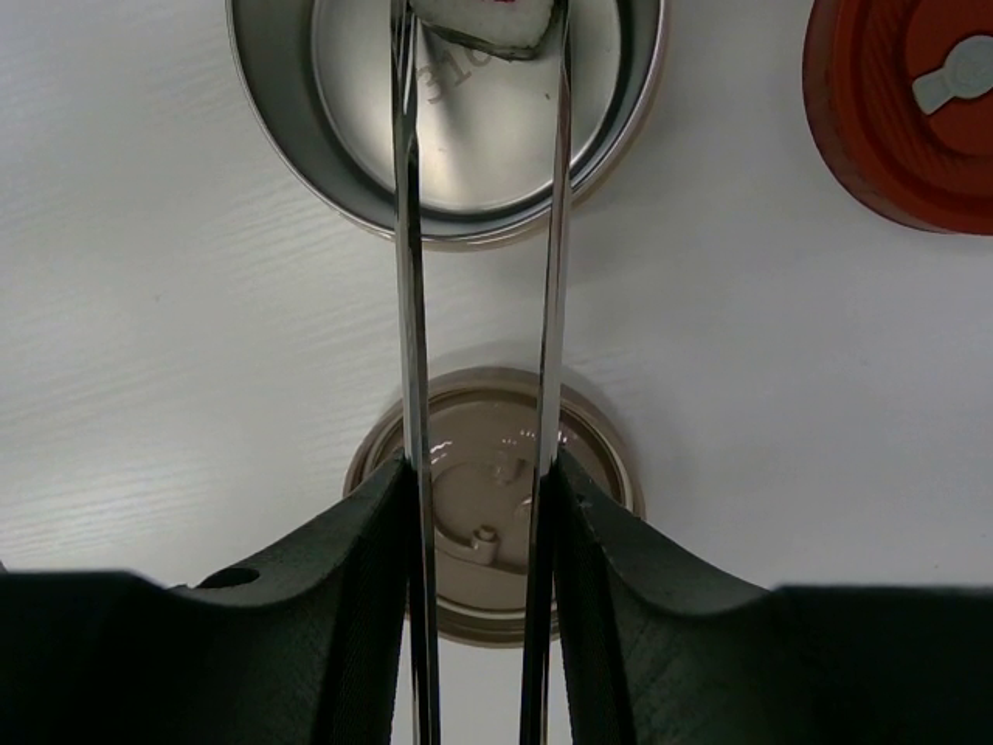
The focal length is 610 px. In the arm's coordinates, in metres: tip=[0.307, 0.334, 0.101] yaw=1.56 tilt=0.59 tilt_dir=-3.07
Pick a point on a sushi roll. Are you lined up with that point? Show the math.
Sushi roll: at (508, 30)
Where the gripper would land: (495, 369)
Gap right in the image ≈ 0.004 m
Gap up in the image ≈ 0.107 m
Image right, in the arm's axes = (cos(yaw), sin(yaw)) = (cos(1.56), sin(1.56)) = (0.011, 1.000)
Image up, in the arm's axes = (-sin(yaw), cos(yaw)) = (-1.000, 0.011)
Move = gap right × image right + gap up × image up = 0.004 × (0.011, 1.000) + 0.107 × (-1.000, 0.011) = (-0.107, 0.005) m
New position = tip + move = (0.307, 0.334) + (-0.107, 0.005) = (0.200, 0.339) m
Length of the move = √((-0.107)² + 0.005²) = 0.107 m
Lined up (within 0.02 m)? 0.107 ≥ 0.02, so no
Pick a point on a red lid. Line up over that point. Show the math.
Red lid: at (897, 70)
Where the gripper would land: (495, 369)
Gap right in the image ≈ 0.119 m
Gap up in the image ≈ 0.100 m
Image right, in the arm's axes = (cos(yaw), sin(yaw)) = (cos(1.56), sin(1.56)) = (0.011, 1.000)
Image up, in the arm's axes = (-sin(yaw), cos(yaw)) = (-1.000, 0.011)
Move = gap right × image right + gap up × image up = 0.119 × (0.011, 1.000) + 0.100 × (-1.000, 0.011) = (-0.099, 0.120) m
New position = tip + move = (0.307, 0.334) + (-0.099, 0.120) = (0.208, 0.454) m
Length of the move = √((-0.099)² + 0.120²) = 0.156 m
Lined up already (within 0.02 m)? 0.156 ≥ 0.02, so no
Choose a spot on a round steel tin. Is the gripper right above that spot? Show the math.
Round steel tin: at (312, 58)
Where the gripper would land: (495, 369)
Gap right in the image ≈ -0.059 m
Gap up in the image ≈ 0.103 m
Image right, in the arm's axes = (cos(yaw), sin(yaw)) = (cos(1.56), sin(1.56)) = (0.011, 1.000)
Image up, in the arm's axes = (-sin(yaw), cos(yaw)) = (-1.000, 0.011)
Move = gap right × image right + gap up × image up = -0.059 × (0.011, 1.000) + 0.103 × (-1.000, 0.011) = (-0.104, -0.058) m
New position = tip + move = (0.307, 0.334) + (-0.104, -0.058) = (0.203, 0.276) m
Length of the move = √((-0.104)² + (-0.058)²) = 0.119 m
Lined up (within 0.02 m)? 0.119 ≥ 0.02, so no
